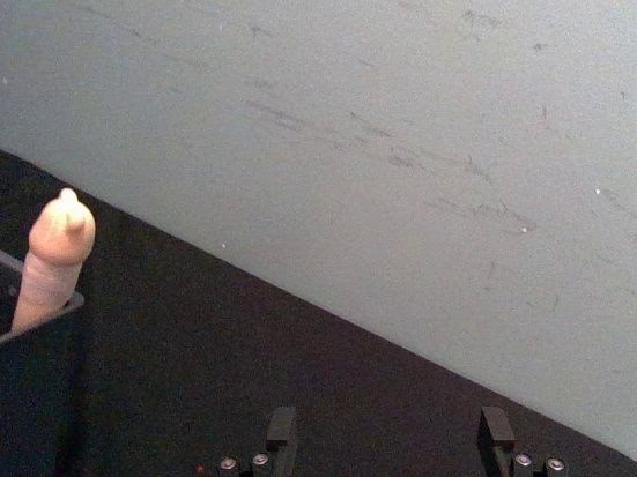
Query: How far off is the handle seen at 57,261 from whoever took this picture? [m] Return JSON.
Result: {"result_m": 0.143}
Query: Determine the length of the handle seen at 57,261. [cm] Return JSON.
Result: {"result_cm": 4.6}
